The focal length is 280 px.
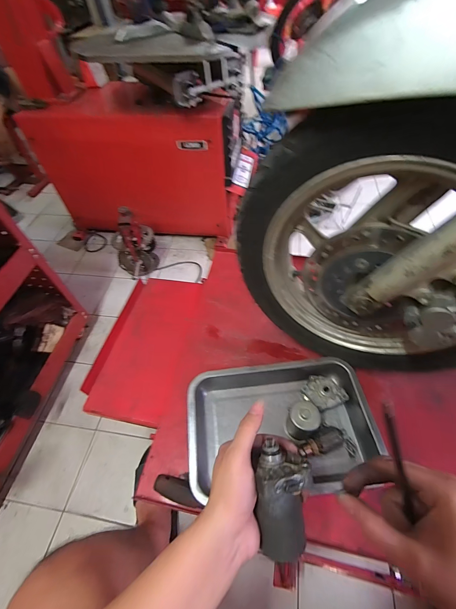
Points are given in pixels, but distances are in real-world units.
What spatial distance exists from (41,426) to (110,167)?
1042 mm

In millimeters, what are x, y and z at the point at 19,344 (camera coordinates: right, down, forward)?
(-648, 124, 870)

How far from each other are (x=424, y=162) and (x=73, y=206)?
54.09 inches

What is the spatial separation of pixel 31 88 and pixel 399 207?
130.7 centimetres

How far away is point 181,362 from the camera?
1.963 feet

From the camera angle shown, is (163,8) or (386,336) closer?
(386,336)

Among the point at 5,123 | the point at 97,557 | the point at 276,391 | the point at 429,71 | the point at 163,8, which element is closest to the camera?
the point at 429,71

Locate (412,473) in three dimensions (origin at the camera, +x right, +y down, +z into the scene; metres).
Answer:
(0.156, 0.143, 0.237)

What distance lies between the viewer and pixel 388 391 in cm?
53.8

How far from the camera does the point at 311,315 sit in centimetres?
52.7

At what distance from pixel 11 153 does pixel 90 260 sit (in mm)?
807

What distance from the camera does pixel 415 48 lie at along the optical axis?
0.221 meters

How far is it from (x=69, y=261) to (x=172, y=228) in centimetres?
49.7

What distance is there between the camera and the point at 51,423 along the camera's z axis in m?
0.861

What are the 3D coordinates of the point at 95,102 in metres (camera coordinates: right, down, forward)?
(-0.519, -0.793, 1.098)

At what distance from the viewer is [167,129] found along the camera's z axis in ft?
3.691

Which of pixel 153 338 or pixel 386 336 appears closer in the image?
pixel 386 336

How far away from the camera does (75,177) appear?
1229 mm

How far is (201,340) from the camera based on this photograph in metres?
0.637

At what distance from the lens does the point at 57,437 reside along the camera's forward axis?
84.0cm

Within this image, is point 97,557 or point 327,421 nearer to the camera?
point 97,557

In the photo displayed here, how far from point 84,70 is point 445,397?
1.525 meters

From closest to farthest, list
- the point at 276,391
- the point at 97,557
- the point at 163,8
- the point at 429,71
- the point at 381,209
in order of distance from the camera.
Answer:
the point at 429,71, the point at 97,557, the point at 381,209, the point at 276,391, the point at 163,8
